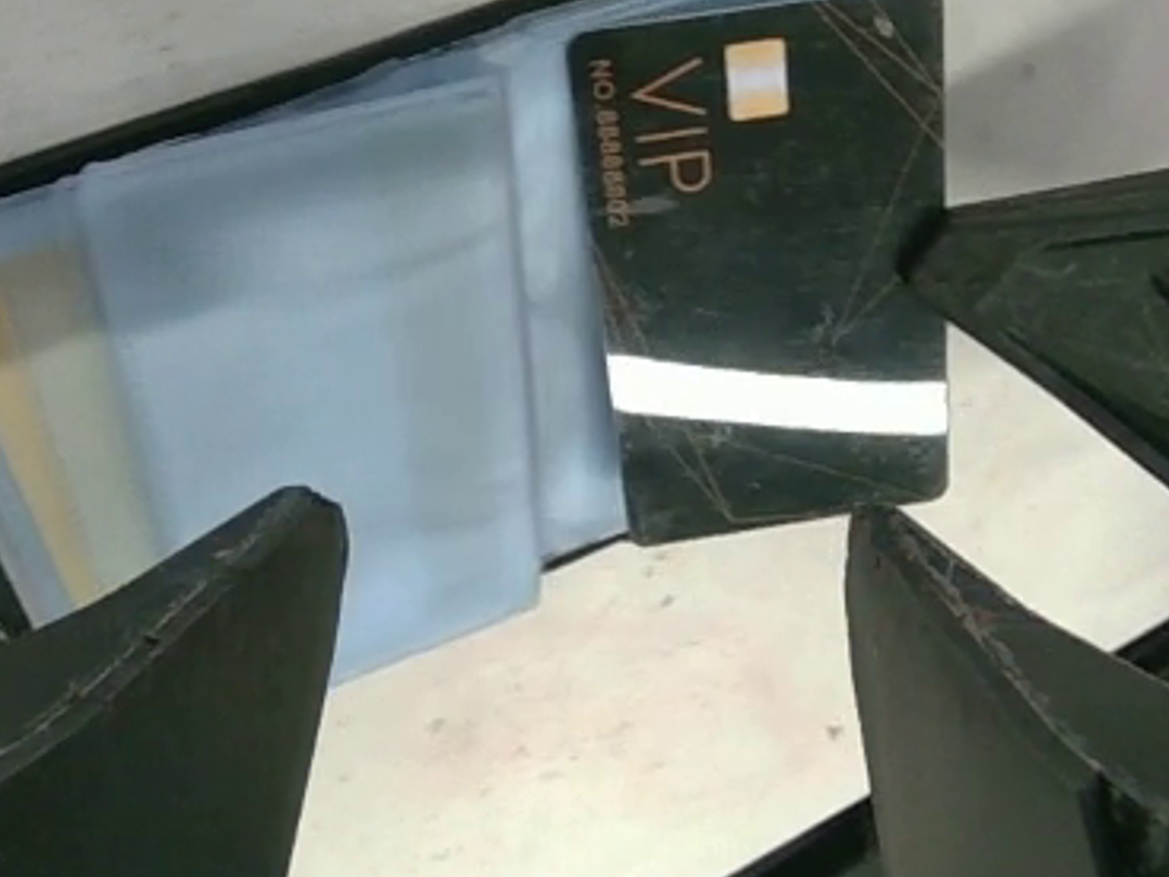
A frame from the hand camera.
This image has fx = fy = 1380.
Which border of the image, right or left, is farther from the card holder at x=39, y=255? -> Right.
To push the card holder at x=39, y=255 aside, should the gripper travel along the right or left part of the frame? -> Left.
